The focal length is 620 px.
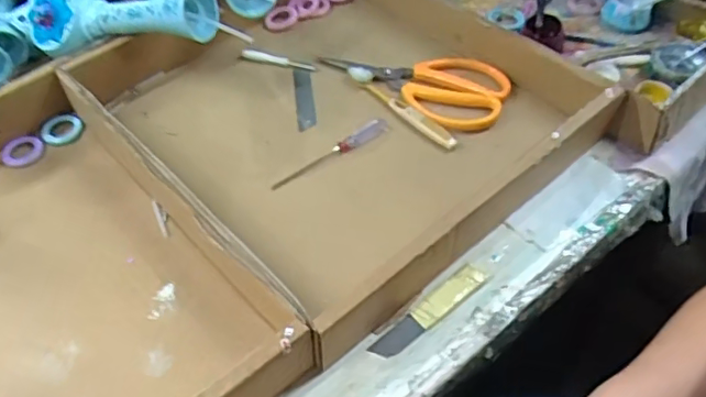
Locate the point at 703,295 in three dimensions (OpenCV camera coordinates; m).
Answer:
(0.228, 0.063, 0.418)

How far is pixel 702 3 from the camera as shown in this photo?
2.106 feet

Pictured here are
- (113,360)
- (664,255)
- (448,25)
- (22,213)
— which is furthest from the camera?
(664,255)

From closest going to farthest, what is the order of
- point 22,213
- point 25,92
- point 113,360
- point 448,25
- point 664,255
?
point 113,360
point 22,213
point 25,92
point 448,25
point 664,255

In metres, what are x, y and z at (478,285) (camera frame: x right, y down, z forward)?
(0.094, 0.065, 0.470)

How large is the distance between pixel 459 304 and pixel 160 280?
0.228 m

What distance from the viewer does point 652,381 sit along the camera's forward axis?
36.4cm

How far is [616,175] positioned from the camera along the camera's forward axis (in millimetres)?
540

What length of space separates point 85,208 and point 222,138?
13.8cm

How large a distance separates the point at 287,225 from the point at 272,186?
47 millimetres

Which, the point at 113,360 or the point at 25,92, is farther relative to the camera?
the point at 25,92

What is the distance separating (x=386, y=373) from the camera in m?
0.430

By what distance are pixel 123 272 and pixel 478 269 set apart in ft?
0.900

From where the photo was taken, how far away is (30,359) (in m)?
0.426

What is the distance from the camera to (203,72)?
65.4 cm

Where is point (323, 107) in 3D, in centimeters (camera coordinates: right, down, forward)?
(-2.8, -8.7, 59.0)

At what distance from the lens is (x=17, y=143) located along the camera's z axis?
56.1 centimetres

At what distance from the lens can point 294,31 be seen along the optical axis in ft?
2.194

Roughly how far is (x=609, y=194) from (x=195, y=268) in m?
0.345

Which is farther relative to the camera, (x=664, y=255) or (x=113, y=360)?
(x=664, y=255)

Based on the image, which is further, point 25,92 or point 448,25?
point 448,25

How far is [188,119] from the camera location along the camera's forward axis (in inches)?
23.27

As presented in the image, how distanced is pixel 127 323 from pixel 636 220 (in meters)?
0.420
